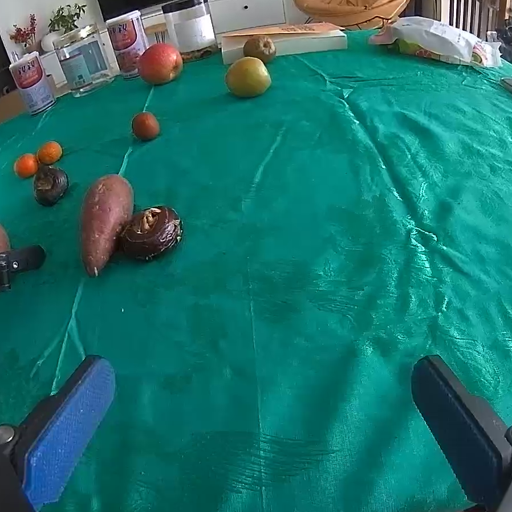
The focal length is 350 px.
If the sweet potato slid sideways at a constant speed, which way, right or left, would get it out of the photo later?
(a) right
(b) left
a
Laying a cloth over one half of the frame, right or left, which half leaves the sweet potato covered?
(a) left
(b) right
a
